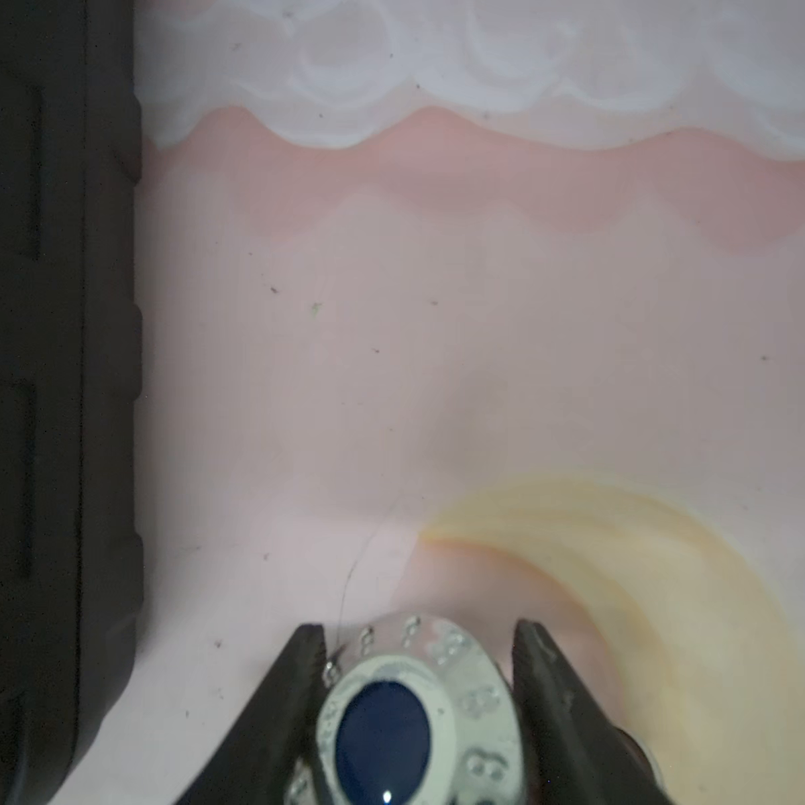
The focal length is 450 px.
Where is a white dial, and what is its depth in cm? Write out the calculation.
Pixel: (405, 724)
Edges: (320, 709), (514, 709)
Apparent span = 514 - 320 = 194 px
Actual span ≈ 3.2 cm
Distance from the camera = focal length · actual span / apparent span = 450 · 3.2 / 194 = 7.4 cm
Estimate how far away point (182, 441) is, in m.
0.151
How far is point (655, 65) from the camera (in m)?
0.158
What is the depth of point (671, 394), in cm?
14.8
